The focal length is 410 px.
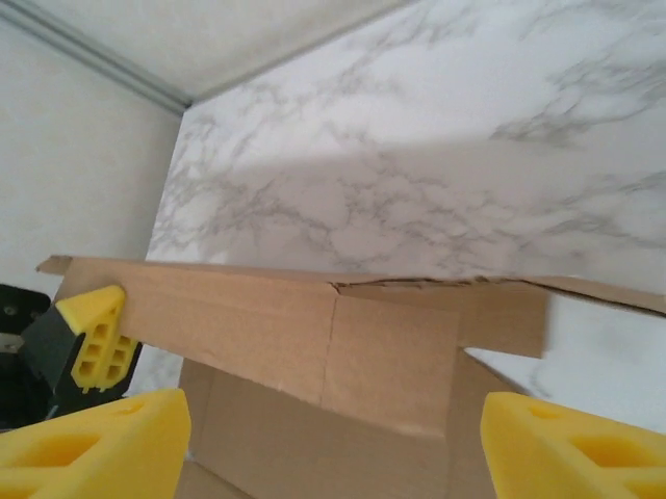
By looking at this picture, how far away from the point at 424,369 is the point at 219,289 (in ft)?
0.39

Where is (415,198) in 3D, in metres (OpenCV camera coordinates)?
(0.070, -0.047, 0.347)

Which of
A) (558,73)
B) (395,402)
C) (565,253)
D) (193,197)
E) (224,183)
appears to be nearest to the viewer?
(395,402)

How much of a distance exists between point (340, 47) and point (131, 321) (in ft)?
1.24

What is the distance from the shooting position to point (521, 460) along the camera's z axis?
7.4cm

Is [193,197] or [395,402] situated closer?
[395,402]

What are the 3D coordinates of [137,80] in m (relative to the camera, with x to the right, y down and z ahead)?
(-0.329, -0.292, 0.686)

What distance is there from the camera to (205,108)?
26.09 inches

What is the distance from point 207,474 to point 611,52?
503 millimetres

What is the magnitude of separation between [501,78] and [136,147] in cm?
61.0

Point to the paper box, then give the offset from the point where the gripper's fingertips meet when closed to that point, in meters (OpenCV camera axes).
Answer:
[312, 343], offset (-0.009, 0.001, 0.076)

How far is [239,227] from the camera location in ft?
1.67

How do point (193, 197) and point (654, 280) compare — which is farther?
point (193, 197)

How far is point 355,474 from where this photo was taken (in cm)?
31.5

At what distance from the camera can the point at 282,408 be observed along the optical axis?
0.38 meters

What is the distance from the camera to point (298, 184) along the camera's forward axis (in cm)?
45.5

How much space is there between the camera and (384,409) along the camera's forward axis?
146 millimetres

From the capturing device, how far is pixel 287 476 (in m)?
0.35
